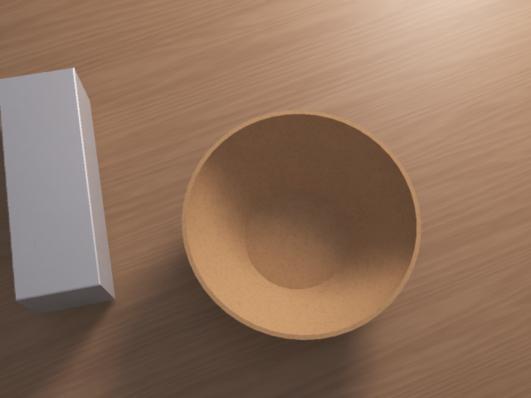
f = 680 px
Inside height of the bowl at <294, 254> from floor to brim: 0.048 metres
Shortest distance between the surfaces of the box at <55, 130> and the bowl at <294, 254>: 0.055 metres
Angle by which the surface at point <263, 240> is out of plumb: 90 deg
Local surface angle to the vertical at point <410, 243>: 19 deg
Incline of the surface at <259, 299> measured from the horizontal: 45 deg
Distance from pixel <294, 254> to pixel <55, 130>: 0.185 metres
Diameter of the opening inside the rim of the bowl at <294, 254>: 0.150 metres
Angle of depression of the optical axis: 71 deg
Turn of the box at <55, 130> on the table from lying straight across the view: 79 deg
